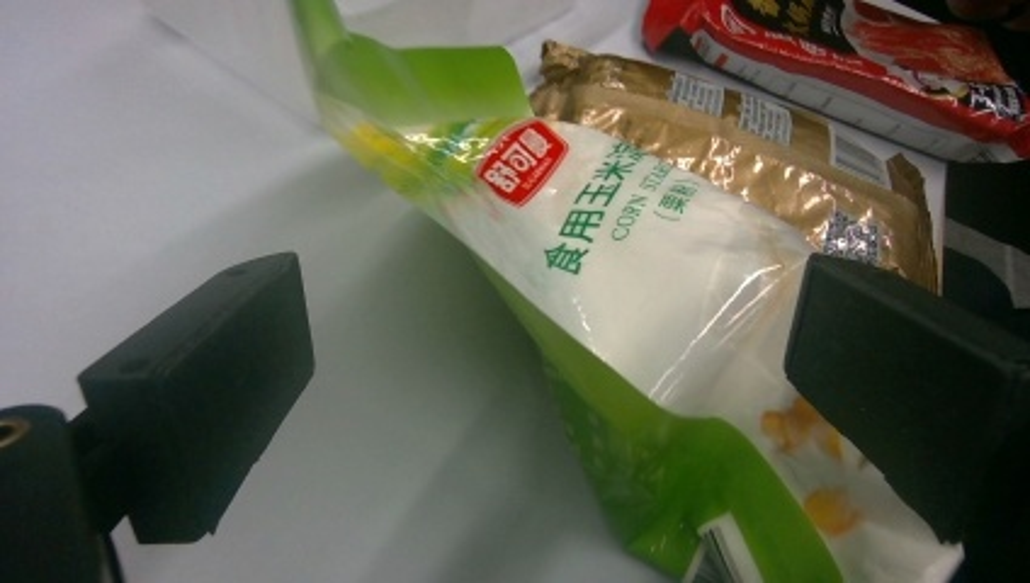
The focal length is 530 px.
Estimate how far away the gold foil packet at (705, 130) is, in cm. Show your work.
Actual span: about 19.0 cm
Edge pixels: (543, 54), (930, 235)
Span in pixels = sqrt((930 - 543)^2 + (235 - 54)^2) = 427 px
Depth = focal length * actual span / span in pixels = 530 * 19.0 / 427 = 23.6 cm
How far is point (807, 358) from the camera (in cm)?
8.6
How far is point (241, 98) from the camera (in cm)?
22.0
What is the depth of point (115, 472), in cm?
6.0
